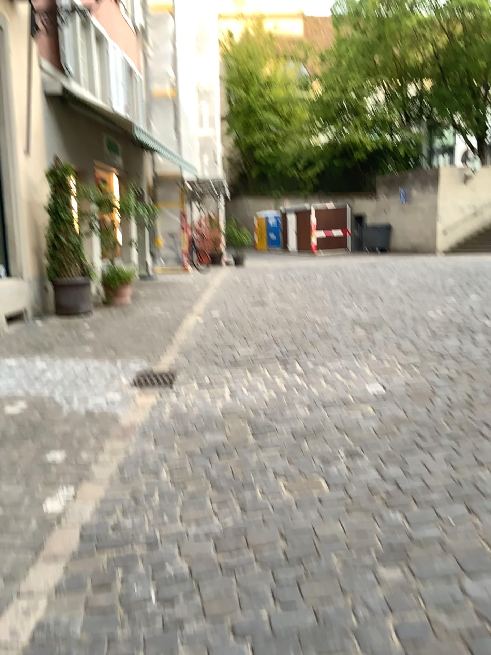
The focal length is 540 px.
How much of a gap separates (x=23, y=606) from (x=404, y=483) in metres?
1.84

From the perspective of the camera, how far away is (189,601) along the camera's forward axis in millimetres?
2094

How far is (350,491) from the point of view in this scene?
2.79 metres

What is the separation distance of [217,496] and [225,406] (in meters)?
1.34

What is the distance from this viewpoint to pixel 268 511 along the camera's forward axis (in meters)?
2.66

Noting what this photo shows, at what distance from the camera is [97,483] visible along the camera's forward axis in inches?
120

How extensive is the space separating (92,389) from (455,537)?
311cm

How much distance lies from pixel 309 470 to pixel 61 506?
4.36 ft

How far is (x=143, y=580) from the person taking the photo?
7.34 feet

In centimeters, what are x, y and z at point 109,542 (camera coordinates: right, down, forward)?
(-63, 100, 251)

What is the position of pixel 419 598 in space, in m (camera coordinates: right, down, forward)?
(0.64, 1.01, 2.02)

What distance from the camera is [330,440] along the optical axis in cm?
342

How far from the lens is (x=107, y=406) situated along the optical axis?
4184 mm

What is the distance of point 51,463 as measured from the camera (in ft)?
10.7

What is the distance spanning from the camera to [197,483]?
299 cm

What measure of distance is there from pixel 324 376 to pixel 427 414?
3.91 feet

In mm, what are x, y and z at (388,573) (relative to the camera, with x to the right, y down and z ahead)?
(566, 984, 2168)
